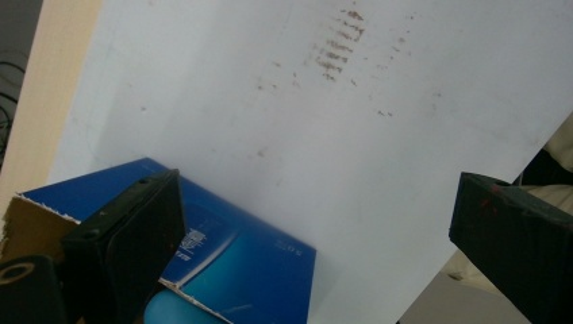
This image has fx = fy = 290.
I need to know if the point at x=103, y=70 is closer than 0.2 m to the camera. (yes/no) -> no
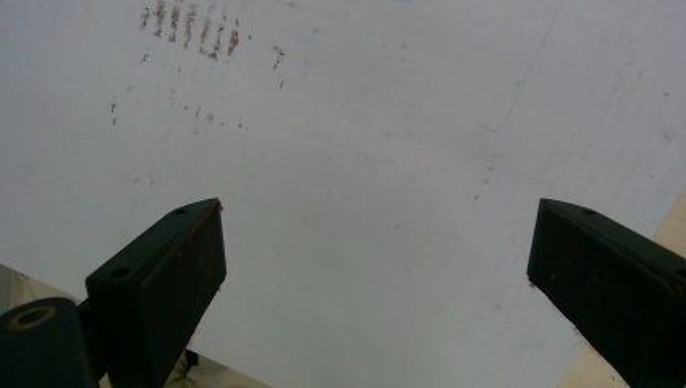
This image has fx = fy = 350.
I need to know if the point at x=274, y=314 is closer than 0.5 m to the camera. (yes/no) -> yes
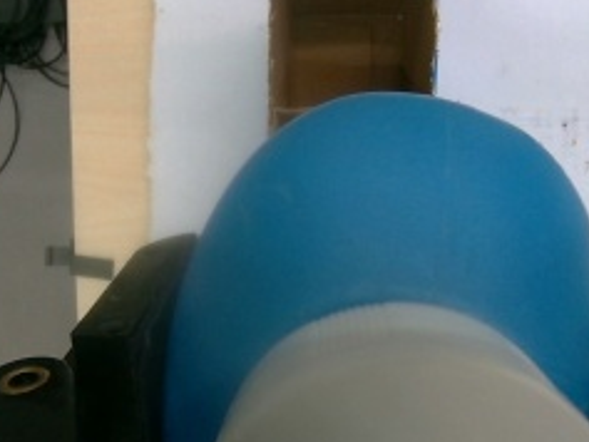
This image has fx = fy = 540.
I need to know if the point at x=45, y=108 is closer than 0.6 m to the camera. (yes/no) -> no
